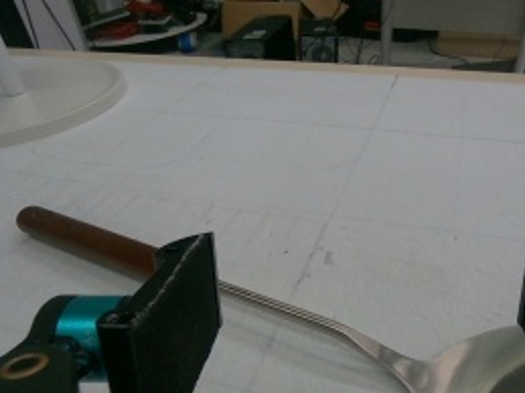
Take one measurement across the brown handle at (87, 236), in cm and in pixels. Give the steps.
Actual size ≈ 1.8 cm
Endpoints: (81, 256), (91, 225)
Size in the image = √((91 − 81)² + (256 − 225)²) = 33 px
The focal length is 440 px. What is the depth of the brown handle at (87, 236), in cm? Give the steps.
Distance = focal length × actual size / size in the image = 440 × 1.8 / 33 = 24.0 cm
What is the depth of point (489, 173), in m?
0.30
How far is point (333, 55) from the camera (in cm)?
178.2
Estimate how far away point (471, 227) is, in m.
0.26
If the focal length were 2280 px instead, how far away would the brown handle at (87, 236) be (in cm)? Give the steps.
Distance = focal length × actual size / size in the image = 2280 × 1.8 / 33 = 124.4 cm
